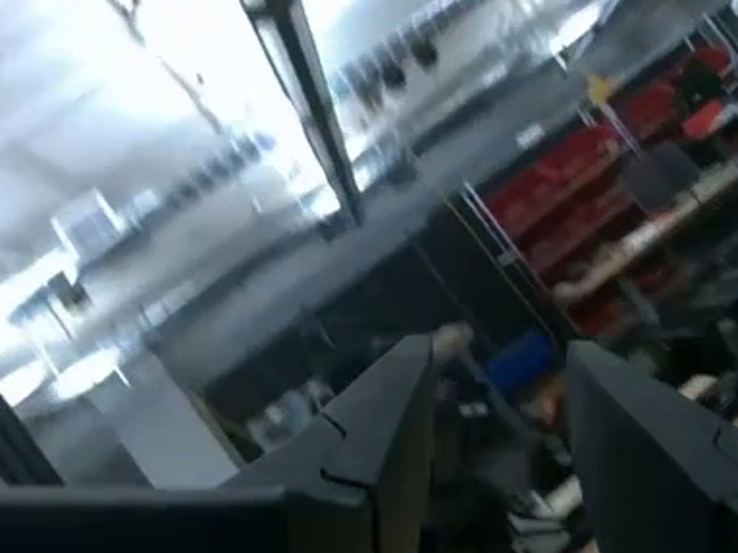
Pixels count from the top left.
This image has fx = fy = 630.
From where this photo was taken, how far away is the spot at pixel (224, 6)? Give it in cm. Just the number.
279.8

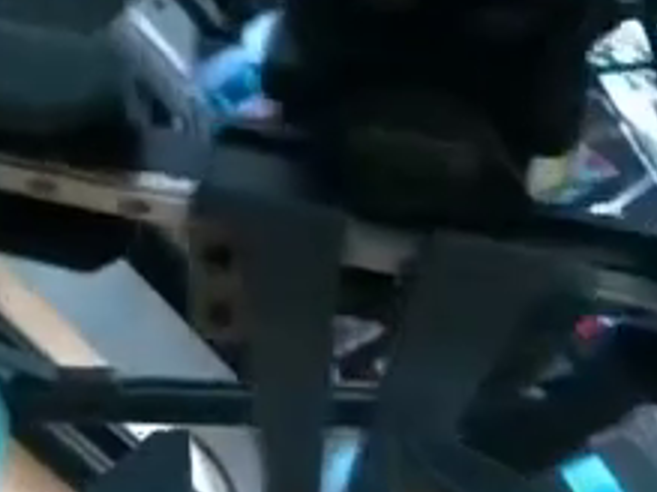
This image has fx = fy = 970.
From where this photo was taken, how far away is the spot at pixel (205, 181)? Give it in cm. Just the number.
17.5

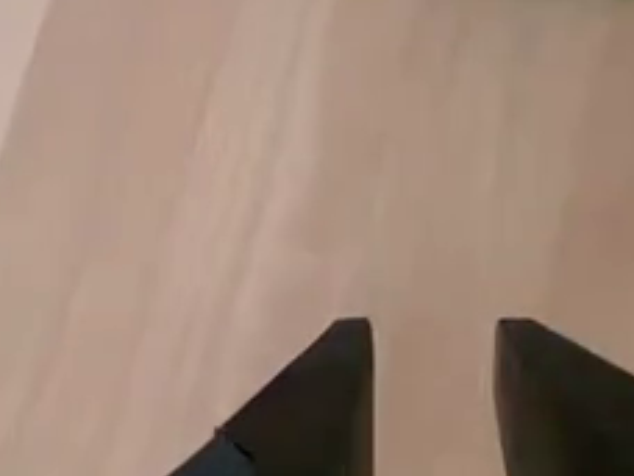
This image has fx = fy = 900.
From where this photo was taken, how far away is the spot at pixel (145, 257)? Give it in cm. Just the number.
22.6

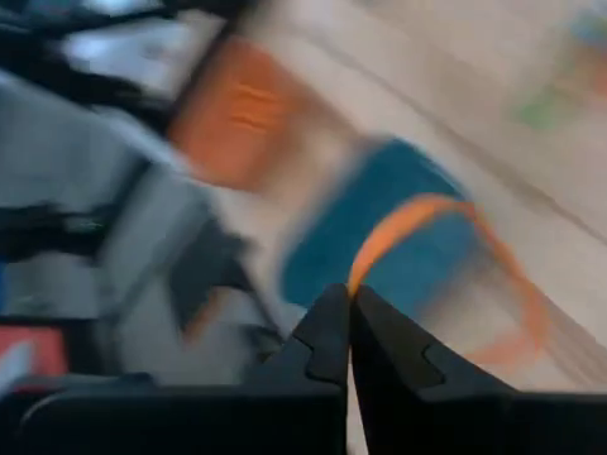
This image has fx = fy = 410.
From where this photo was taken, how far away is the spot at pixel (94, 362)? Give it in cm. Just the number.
221.0

